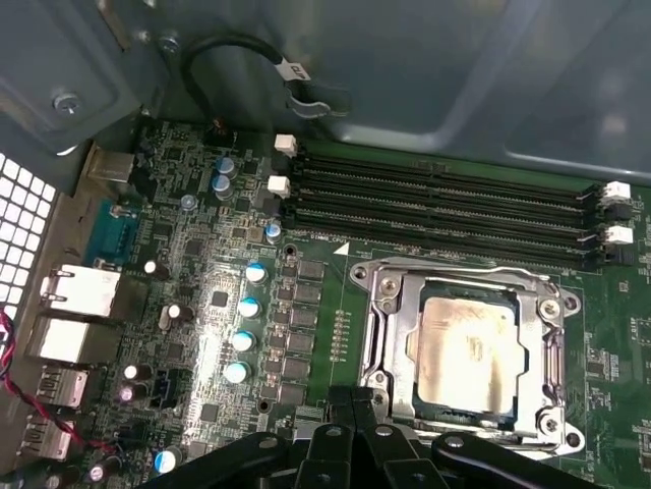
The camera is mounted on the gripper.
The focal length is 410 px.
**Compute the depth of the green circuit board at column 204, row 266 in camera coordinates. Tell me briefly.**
17.8 centimetres or so.

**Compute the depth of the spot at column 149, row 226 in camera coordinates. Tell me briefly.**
18.1 centimetres or so.

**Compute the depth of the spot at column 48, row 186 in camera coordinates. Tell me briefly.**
14.2 centimetres or so.

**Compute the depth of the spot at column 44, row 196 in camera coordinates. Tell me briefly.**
14.0 centimetres or so.

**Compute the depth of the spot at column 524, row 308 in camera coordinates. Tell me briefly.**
17.0 centimetres or so.

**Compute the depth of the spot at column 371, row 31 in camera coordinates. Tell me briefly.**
13.3 centimetres or so.

